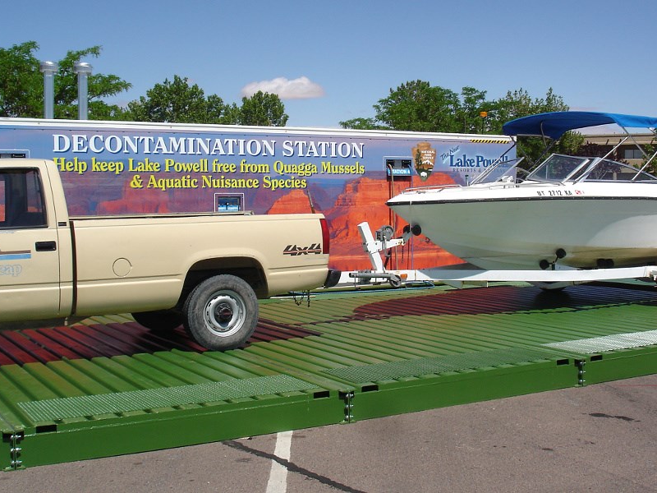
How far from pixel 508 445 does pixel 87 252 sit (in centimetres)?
400

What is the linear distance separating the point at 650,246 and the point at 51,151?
337 inches

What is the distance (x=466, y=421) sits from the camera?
623 cm

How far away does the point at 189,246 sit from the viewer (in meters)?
7.60

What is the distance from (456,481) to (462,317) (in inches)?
206

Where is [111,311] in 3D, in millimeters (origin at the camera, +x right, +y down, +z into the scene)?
(-2023, 608, 7398)

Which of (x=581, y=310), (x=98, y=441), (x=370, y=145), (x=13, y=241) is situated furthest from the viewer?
(x=370, y=145)

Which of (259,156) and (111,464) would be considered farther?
(259,156)

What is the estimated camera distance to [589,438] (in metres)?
5.83

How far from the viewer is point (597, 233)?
34.4 feet

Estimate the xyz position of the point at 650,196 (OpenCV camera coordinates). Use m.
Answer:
(4.35, -0.67, 10.56)

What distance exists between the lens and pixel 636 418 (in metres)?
6.32

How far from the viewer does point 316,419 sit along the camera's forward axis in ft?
18.9

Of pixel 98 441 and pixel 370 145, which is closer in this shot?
pixel 98 441

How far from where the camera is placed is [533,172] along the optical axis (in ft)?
35.6

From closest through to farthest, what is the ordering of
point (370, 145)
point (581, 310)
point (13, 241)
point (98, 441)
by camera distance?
point (98, 441) → point (13, 241) → point (581, 310) → point (370, 145)

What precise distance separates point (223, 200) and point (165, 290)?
5.13 meters

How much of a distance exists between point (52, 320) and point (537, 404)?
4375 mm

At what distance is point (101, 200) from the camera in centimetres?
1172

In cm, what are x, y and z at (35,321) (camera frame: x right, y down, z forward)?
(-261, 67, 709)

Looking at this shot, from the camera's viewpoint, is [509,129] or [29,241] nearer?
[29,241]

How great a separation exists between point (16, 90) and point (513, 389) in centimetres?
2600

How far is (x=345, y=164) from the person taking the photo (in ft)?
43.5
